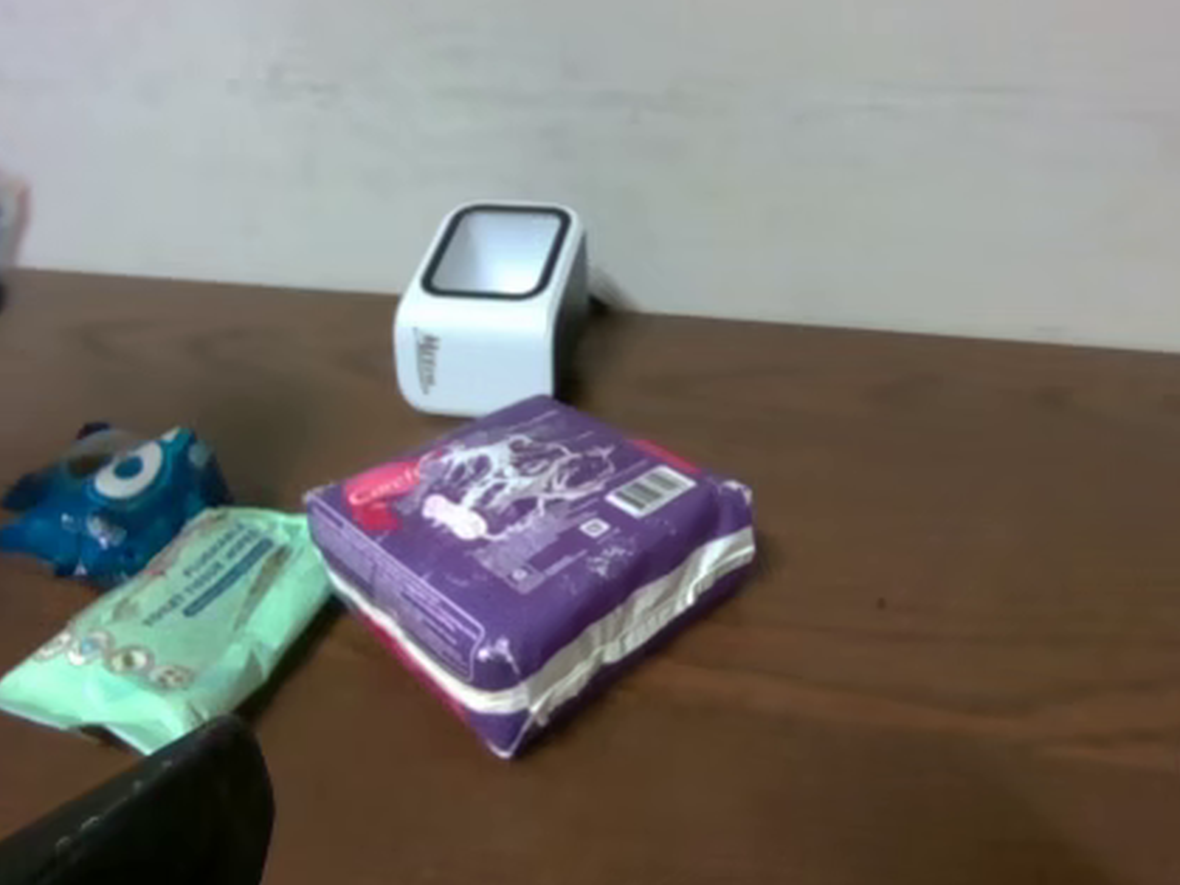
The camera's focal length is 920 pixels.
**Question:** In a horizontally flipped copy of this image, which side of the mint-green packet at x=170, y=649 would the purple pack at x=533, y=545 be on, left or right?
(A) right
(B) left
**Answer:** (B)

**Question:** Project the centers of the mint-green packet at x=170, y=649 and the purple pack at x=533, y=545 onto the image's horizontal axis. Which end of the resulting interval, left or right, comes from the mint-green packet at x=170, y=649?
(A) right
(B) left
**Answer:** (B)

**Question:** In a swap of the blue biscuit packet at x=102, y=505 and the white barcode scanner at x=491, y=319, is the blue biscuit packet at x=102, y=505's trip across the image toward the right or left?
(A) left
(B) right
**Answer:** (B)

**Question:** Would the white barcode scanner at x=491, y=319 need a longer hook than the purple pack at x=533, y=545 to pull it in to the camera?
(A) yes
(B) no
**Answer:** (A)

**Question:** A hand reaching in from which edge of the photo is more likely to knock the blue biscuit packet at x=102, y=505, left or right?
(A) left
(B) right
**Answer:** (A)

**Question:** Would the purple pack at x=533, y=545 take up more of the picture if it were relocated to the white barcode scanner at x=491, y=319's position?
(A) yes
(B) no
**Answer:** (B)

